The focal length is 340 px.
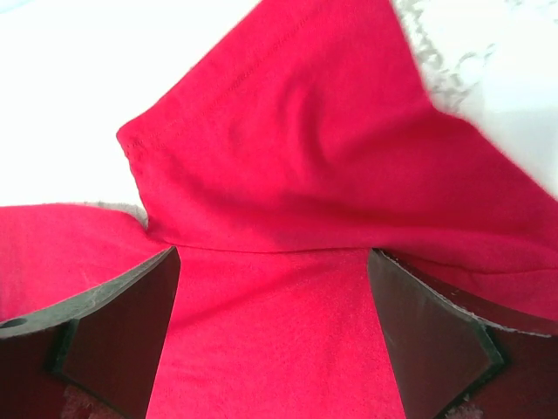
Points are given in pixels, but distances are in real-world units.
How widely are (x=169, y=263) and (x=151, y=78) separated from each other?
4.83 inches

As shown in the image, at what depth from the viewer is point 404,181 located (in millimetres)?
139

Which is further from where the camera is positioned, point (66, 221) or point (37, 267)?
point (37, 267)

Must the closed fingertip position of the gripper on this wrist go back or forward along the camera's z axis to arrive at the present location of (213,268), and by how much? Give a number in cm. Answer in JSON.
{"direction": "forward", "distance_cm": 4.0}

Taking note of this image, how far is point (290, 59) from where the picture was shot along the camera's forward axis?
0.156 meters

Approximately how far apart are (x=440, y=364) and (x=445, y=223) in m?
0.065

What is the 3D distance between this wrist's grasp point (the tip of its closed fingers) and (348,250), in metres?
0.034

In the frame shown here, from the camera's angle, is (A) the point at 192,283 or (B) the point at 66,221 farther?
(B) the point at 66,221

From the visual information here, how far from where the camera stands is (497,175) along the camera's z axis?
124mm

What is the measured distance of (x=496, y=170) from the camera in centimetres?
12.4

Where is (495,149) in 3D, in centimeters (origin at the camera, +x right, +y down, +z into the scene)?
(8.0, -2.2, 12.4)

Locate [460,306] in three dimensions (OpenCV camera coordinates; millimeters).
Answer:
(45, 24, 83)

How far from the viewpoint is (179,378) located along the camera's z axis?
0.217 metres

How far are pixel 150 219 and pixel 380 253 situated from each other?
0.472 ft

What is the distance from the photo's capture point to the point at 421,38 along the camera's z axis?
0.437 ft

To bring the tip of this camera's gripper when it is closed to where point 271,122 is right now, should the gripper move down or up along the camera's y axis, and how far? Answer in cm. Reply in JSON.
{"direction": "up", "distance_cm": 6.2}

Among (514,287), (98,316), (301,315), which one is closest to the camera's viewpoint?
(98,316)

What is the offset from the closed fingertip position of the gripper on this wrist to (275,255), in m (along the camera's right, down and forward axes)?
(0.001, 0.001, 0.020)

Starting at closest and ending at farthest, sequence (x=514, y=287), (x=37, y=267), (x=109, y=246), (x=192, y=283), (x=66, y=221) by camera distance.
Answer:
1. (x=514, y=287)
2. (x=192, y=283)
3. (x=109, y=246)
4. (x=66, y=221)
5. (x=37, y=267)

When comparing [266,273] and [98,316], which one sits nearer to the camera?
[98,316]

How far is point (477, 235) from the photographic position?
5.04 inches

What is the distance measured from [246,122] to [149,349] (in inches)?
4.30

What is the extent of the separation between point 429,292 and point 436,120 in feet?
0.230

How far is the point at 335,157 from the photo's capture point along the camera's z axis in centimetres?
15.0

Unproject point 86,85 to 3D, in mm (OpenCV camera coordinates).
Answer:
(-130, -85, 231)

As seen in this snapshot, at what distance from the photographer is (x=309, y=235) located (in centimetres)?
15.9

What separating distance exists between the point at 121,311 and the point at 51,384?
30 millimetres
